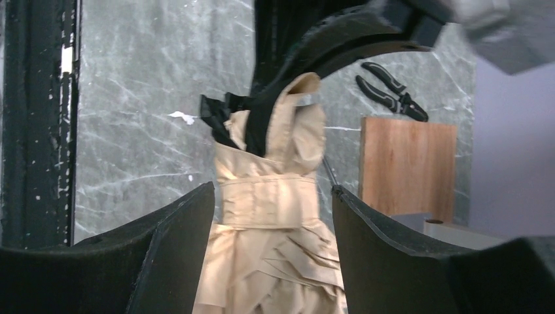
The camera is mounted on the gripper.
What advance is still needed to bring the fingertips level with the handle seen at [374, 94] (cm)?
31.8
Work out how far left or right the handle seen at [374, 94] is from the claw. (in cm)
16.5 to the right
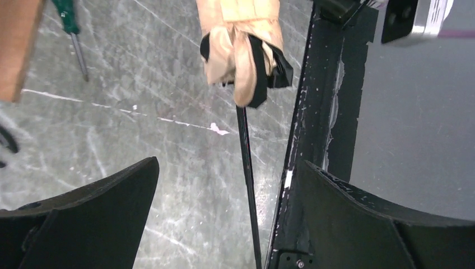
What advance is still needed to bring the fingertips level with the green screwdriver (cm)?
27.1
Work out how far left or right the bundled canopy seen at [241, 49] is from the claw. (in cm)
0.9 to the right
